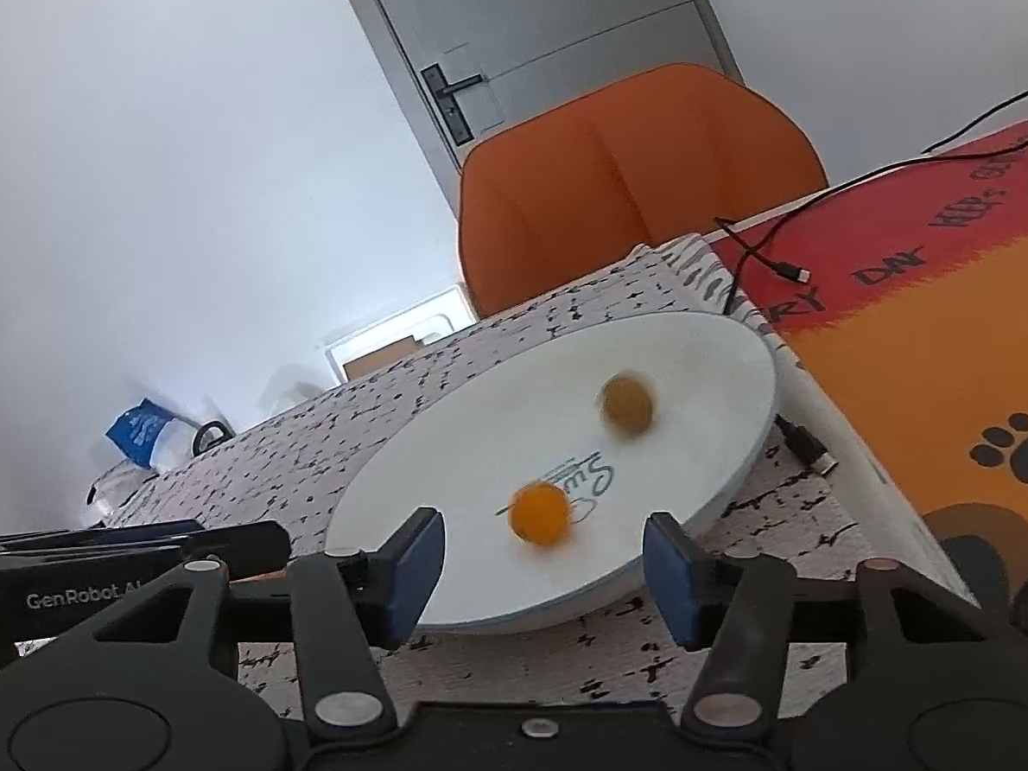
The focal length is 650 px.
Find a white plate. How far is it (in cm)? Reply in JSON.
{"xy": [529, 420], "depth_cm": 33.9}
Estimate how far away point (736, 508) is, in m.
0.23
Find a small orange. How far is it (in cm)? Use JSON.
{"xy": [538, 514], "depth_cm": 25.1}
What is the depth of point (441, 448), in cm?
33.3
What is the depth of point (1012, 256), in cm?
29.5
